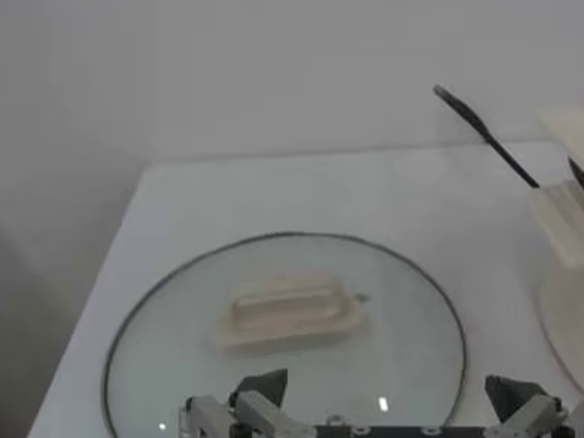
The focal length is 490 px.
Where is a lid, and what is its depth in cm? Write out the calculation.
Location: (315, 304)
Endpoints: (102, 403), (448, 301)
Span in the image = sqrt((448 - 102)^2 + (403 - 301)^2) = 361 px
Physical span ≈ 27.7 cm
Distance = focal length * physical span / span in the image = 490 * 27.7 / 361 = 37.6 cm
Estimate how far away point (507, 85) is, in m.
0.610
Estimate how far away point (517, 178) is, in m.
0.585
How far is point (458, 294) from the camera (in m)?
0.433
